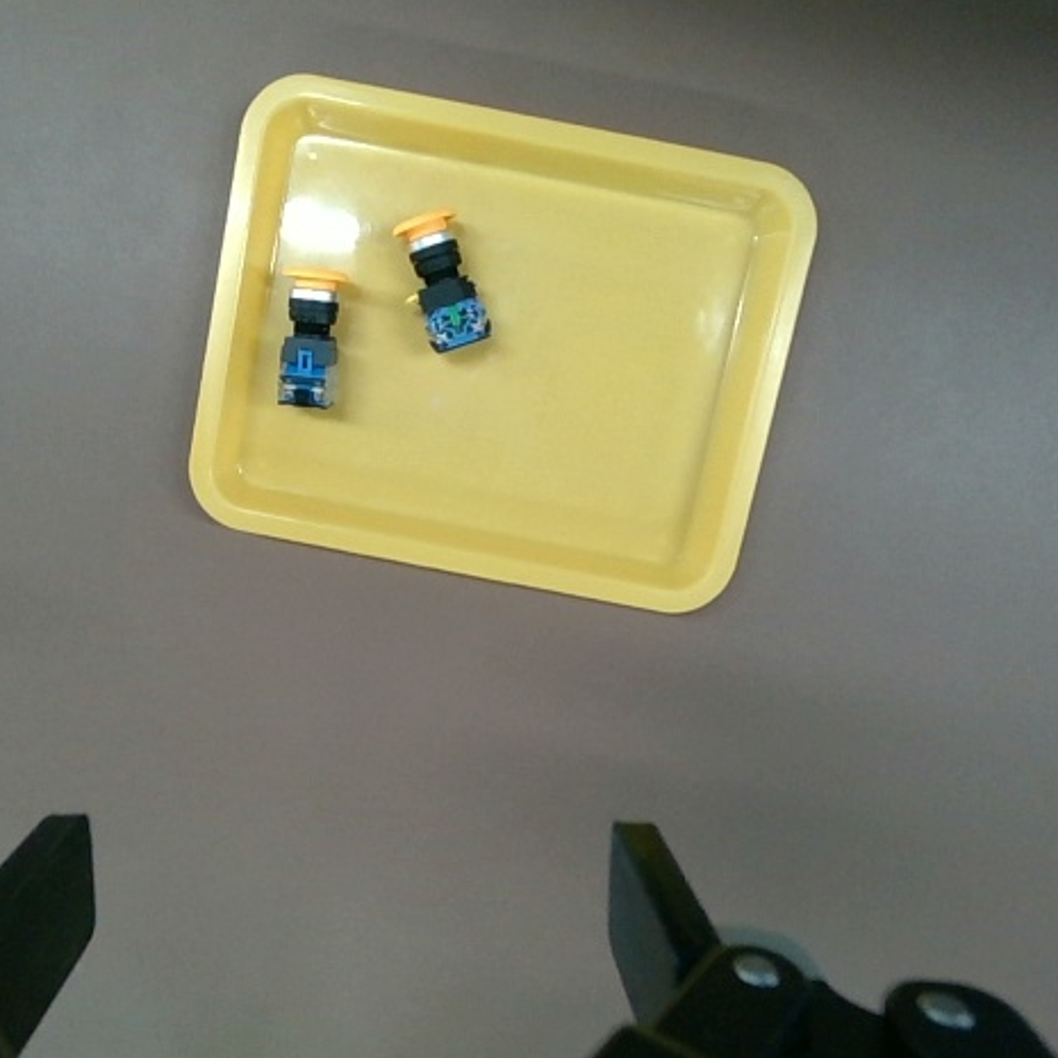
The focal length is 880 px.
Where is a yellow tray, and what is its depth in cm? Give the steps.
Location: (572, 453)
Edges: (217, 291), (773, 399)
Span in the image = √((773 − 217)² + (399 − 291)²) = 566 px
True span ≈ 33.1 cm
Depth = focal length × true span ÷ span in the image = 880 × 33.1 ÷ 566 = 51.5 cm
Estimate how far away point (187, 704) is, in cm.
57.6
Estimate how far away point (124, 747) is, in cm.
58.2
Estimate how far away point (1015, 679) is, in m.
0.555
